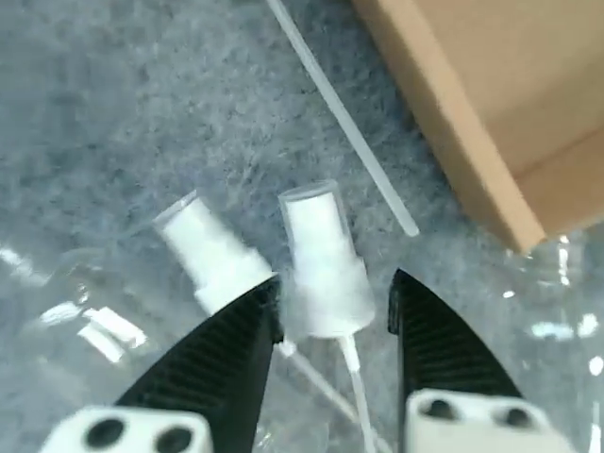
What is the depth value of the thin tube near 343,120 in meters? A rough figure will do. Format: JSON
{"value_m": 0.12}
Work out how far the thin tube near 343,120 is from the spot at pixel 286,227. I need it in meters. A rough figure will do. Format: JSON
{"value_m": 0.04}
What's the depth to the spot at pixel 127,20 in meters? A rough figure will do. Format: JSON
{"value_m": 0.12}
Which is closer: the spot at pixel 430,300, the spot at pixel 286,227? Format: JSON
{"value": "spot at pixel 430,300"}
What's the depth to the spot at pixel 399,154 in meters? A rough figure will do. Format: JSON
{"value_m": 0.13}
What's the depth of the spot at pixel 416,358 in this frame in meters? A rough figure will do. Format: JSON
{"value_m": 0.09}
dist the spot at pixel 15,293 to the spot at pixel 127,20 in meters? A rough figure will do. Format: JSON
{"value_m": 0.10}
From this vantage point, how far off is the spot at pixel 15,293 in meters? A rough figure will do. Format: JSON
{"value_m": 0.15}
